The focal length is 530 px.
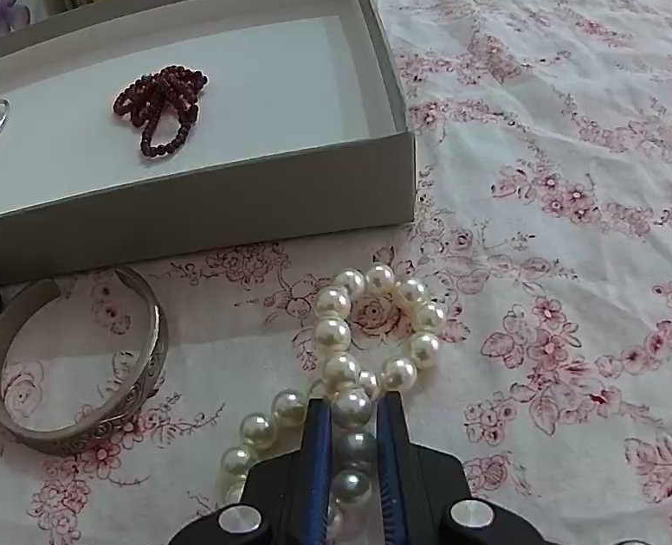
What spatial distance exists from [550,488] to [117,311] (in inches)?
5.32

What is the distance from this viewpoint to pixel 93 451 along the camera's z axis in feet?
0.426

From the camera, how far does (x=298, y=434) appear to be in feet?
0.413

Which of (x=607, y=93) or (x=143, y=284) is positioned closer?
(x=143, y=284)

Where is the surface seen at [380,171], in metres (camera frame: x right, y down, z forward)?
(0.013, -0.029, 0.150)

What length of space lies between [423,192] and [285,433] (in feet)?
0.308

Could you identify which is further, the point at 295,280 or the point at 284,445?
the point at 295,280

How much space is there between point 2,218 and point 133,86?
0.130m

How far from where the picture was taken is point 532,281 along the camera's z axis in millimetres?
149

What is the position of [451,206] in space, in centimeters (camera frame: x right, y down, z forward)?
(3.8, -2.2, 17.2)

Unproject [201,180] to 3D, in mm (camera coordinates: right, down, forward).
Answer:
(-38, -26, 145)

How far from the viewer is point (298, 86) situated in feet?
0.761

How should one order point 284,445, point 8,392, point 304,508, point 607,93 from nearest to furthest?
point 304,508, point 284,445, point 8,392, point 607,93

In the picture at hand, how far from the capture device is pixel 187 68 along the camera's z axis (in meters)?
0.261

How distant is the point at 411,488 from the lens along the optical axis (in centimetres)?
8.6

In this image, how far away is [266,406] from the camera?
0.439 ft

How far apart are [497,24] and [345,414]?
0.764 feet

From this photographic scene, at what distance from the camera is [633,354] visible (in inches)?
5.06

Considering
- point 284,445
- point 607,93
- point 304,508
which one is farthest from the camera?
point 607,93

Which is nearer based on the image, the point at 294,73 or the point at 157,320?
the point at 157,320

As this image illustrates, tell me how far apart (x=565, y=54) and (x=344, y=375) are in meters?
0.206

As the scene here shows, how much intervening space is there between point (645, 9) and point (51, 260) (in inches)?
14.12

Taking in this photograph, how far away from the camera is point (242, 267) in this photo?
166 millimetres
